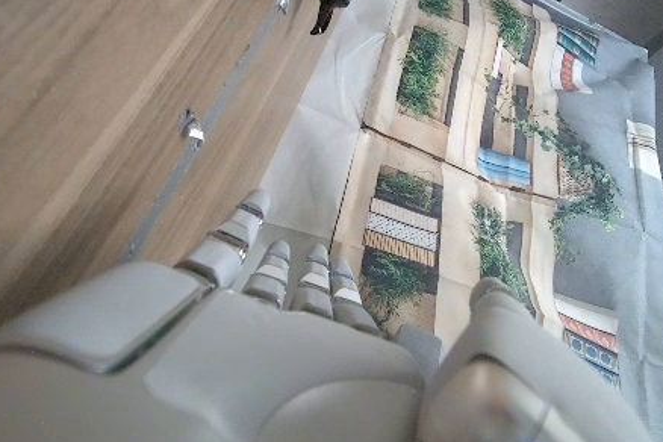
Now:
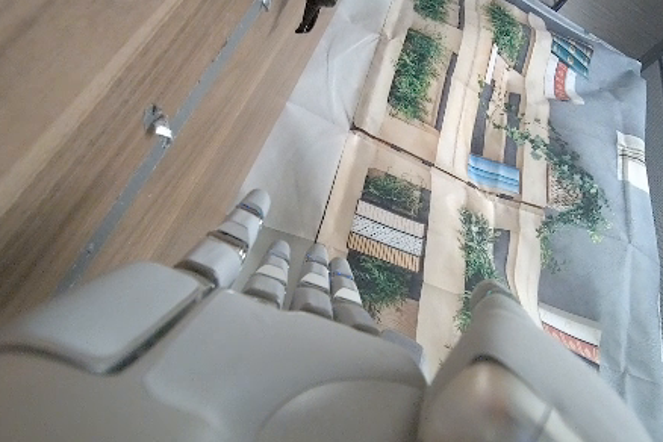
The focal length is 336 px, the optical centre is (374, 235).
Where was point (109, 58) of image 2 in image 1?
[153, 64]
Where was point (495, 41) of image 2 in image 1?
[501, 35]
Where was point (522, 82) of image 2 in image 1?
[529, 74]
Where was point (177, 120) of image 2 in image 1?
[207, 123]
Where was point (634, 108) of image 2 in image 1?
[643, 95]
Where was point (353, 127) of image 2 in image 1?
[363, 126]
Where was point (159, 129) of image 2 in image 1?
[192, 131]
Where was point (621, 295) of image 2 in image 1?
[637, 284]
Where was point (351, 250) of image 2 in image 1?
[367, 247]
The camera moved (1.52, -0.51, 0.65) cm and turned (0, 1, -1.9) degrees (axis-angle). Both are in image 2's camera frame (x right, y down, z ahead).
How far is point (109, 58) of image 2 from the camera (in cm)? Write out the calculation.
In image 1: (153, 64)
Lens distortion: small, but non-square pixels can throw off triangulation
Depth ≈ 15.9 cm
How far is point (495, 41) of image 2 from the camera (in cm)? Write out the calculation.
In image 1: (501, 35)
Lens distortion: small, but non-square pixels can throw off triangulation
Depth ≈ 84.4 cm
